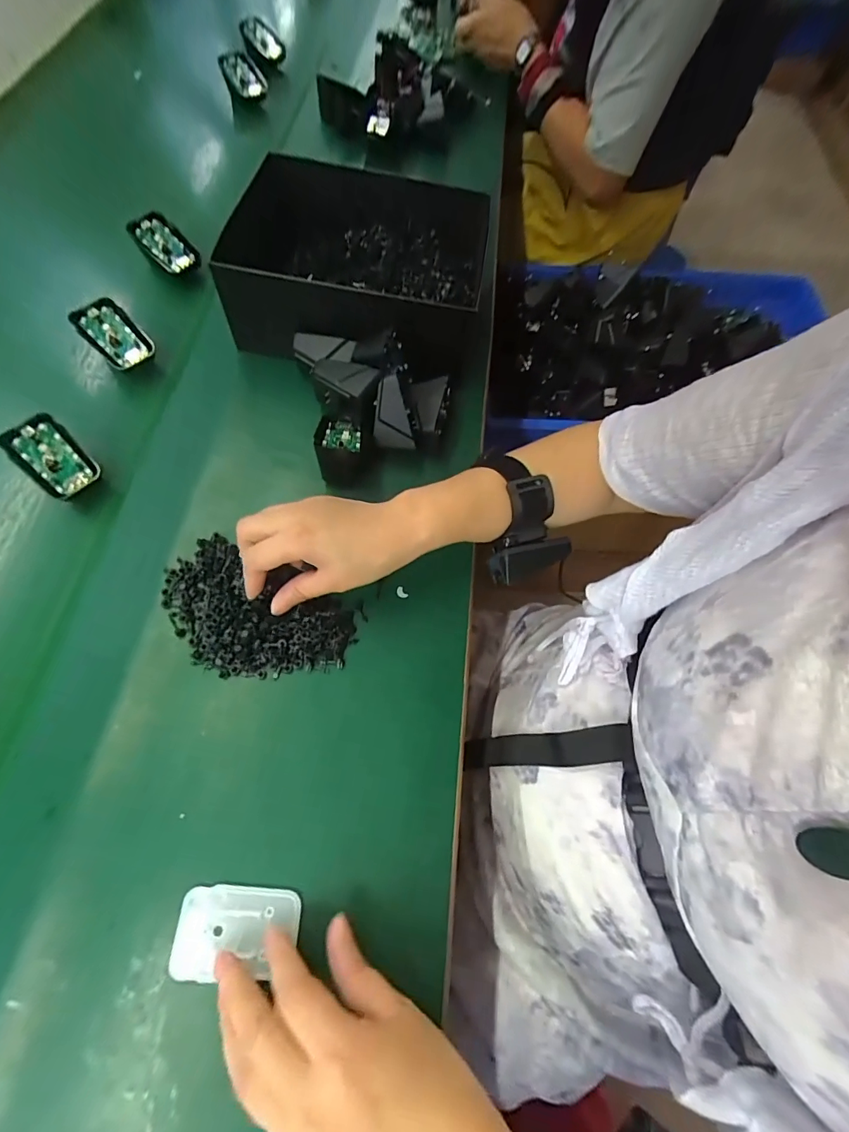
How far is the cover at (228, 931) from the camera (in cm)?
26.5
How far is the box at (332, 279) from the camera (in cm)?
46.8
